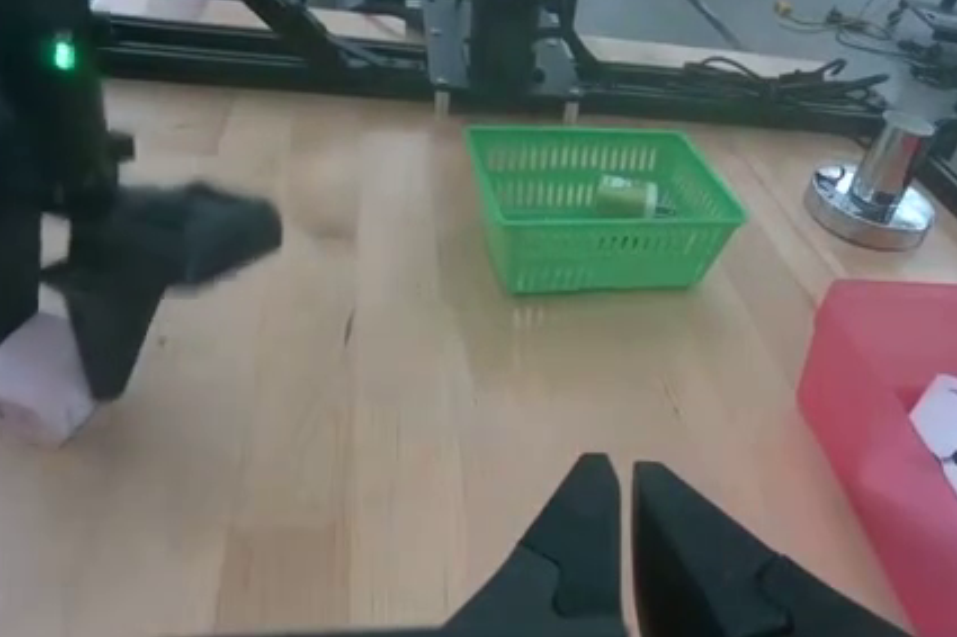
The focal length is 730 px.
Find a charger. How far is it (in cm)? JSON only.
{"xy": [25, 386], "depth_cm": 28.9}
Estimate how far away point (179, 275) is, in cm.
24.7
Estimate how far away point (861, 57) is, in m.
3.532
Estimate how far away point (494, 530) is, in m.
0.309
